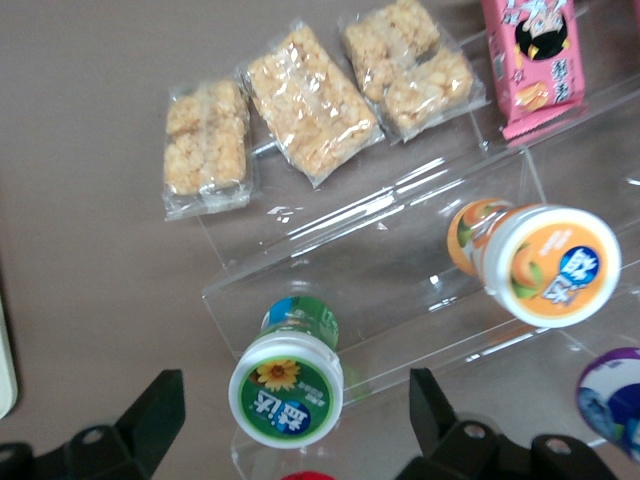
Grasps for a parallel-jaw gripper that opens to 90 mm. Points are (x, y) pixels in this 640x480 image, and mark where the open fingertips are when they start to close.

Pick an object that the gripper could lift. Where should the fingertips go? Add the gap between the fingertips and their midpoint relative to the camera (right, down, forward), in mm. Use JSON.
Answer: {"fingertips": [[225, 350], [360, 382]], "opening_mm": 76, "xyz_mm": [-17, 70, 212]}

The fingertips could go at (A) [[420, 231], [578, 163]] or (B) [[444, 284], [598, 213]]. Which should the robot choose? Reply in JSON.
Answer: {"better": "B", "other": "slips"}

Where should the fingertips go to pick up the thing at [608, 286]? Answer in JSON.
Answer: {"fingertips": [[493, 324], [559, 186]]}

